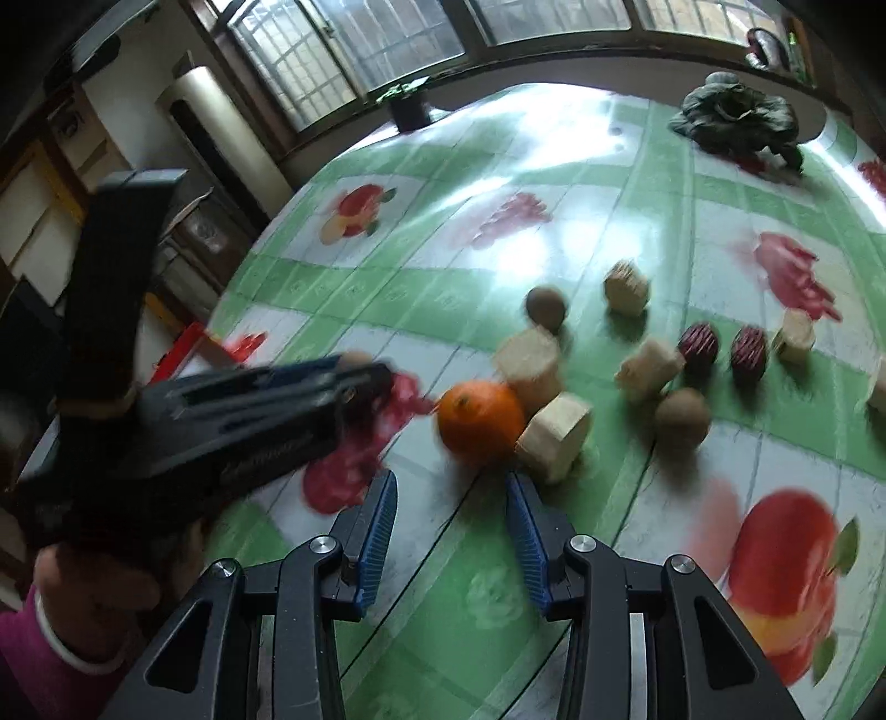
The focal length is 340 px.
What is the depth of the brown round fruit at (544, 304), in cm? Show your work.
Real size: about 2.2 cm
Edges: (526, 294), (565, 317)
Apparent size = sqrt((565 - 526)^2 + (317 - 294)^2) = 45 px
Depth = focal length * real size / apparent size = 340 * 2.2 / 45 = 16.6 cm
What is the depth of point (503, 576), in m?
0.111
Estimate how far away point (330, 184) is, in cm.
37.4
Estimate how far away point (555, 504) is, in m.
0.119
